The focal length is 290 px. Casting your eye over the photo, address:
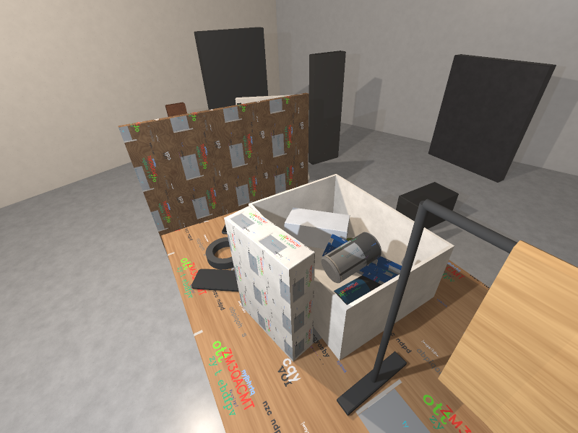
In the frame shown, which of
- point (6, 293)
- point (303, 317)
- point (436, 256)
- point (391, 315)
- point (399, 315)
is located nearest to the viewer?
point (391, 315)

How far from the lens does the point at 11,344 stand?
143.4 cm

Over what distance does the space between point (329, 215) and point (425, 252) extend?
0.257 metres

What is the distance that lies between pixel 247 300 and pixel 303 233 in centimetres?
22.2

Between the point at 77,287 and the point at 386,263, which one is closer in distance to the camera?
the point at 386,263

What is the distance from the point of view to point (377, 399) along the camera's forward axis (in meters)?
0.541

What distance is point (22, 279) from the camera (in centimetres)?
178.5

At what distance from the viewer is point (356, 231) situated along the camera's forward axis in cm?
89.9

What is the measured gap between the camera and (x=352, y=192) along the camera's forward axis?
0.853m

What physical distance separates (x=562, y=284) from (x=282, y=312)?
398 mm

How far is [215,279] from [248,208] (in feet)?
0.977

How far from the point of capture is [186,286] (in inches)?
30.55

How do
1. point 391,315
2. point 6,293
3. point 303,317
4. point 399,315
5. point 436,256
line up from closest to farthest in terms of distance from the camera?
point 391,315 → point 303,317 → point 436,256 → point 399,315 → point 6,293

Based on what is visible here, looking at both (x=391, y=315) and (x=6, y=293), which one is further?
(x=6, y=293)

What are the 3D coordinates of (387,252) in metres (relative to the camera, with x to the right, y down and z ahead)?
(0.274, 0.101, 0.807)

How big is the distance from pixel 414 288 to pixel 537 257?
0.407 m

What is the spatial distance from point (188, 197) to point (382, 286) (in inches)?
34.22

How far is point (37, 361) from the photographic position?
1362 millimetres

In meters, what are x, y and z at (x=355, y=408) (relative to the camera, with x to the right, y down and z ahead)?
(0.119, 0.344, 0.521)

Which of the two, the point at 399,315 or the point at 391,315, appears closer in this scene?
the point at 391,315

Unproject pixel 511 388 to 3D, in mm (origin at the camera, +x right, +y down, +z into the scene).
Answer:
(228, 177, 299)

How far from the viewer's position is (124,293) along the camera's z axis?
5.488 feet

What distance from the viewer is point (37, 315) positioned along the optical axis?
157.1 centimetres
